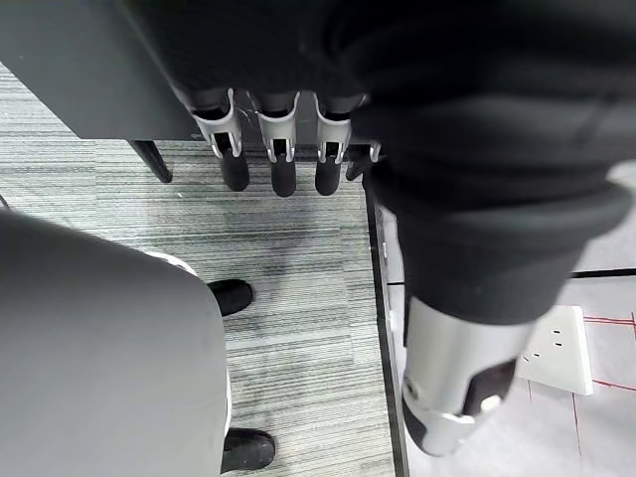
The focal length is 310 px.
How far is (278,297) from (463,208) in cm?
60.5

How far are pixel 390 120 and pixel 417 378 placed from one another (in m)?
0.078

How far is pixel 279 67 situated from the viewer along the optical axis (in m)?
0.069

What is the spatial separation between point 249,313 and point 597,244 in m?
0.546

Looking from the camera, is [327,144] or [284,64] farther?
[327,144]

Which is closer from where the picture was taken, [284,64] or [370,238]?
[284,64]

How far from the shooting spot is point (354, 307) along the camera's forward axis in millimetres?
681

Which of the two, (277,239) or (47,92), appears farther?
(277,239)

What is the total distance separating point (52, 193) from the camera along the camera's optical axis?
1.893 feet

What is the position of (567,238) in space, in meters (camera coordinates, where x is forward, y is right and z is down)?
(0.061, 0.047, -0.004)

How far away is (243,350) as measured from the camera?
24.47 inches

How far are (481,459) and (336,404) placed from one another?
0.935 ft

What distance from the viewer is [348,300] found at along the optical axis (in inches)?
26.74

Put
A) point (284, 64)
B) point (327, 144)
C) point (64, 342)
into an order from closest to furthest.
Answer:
point (284, 64), point (64, 342), point (327, 144)

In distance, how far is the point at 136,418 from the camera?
124 mm

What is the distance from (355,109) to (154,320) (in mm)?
125

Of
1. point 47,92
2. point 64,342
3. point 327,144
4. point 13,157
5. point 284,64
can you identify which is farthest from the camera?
point 13,157

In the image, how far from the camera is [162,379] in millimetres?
138

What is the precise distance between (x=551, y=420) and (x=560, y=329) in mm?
106

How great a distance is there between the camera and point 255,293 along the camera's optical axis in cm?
63.8

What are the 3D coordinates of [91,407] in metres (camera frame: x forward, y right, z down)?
(0.108, -0.081, 0.053)

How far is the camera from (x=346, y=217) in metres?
0.697

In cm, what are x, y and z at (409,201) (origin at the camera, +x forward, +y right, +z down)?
(6.8, 1.9, -1.2)
